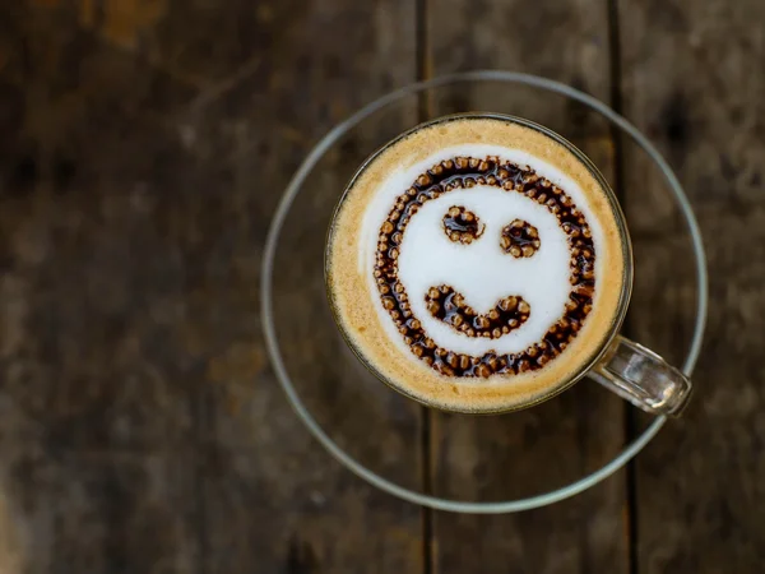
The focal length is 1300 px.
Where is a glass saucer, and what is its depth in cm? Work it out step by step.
Position in the image: (395, 419)
Edges: (422, 503), (510, 74)
Apparent size = sqrt((510 - 422)^2 + (503 - 74)^2) = 438 px
Real size ≈ 14.1 cm
Depth = focal length * real size / apparent size = 1300 * 14.1 / 438 = 41.8 cm
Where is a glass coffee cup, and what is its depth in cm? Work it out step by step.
Position in the image: (453, 193)
Edges: (351, 180), (682, 407)
Apparent size = sqrt((682 - 351)^2 + (407 - 180)^2) = 401 px
Real size ≈ 11.6 cm
Depth = focal length * real size / apparent size = 1300 * 11.6 / 401 = 37.6 cm
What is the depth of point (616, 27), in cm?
42.2
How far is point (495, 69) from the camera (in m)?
0.422
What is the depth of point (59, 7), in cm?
44.1
